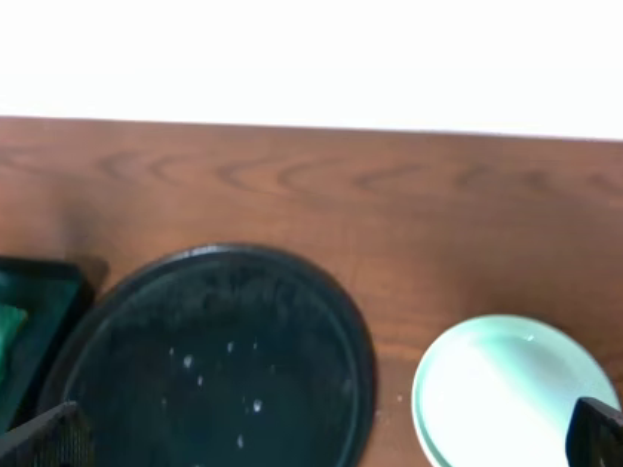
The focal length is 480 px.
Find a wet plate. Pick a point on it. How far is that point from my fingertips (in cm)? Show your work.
Where the fingertips would meet: at (319, 441), depth: about 9.5 cm
Wet plate: at (214, 369), depth: about 53.3 cm
Forward = object depth - fingertip depth = 53.3 - 9.5 = 43.8 cm
Right of the fingertips: about -11.7 cm
Down from the fingertips: about 8.2 cm
Total distance = sqrt(forward^2 + right^2 + down^2) = sqrt(43.8^2 + (-11.7)^2 + 8.2^2) = 46.1 cm
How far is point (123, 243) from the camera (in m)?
0.652
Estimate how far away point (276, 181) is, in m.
0.674
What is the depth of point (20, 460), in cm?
7.4
